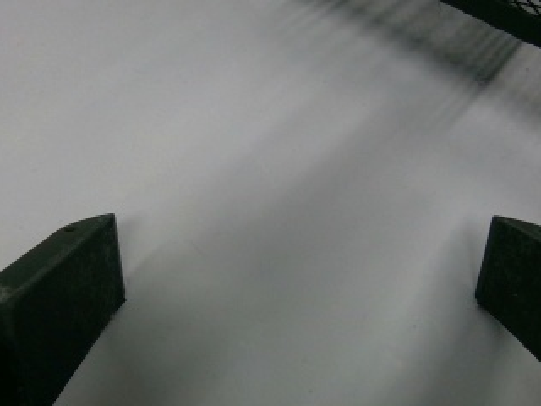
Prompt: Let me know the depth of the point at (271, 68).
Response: Around 17.7 centimetres

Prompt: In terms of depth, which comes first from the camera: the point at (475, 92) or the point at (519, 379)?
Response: The point at (519, 379)

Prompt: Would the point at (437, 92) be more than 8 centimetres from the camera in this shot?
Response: Yes

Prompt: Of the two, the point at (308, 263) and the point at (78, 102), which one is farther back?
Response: The point at (78, 102)

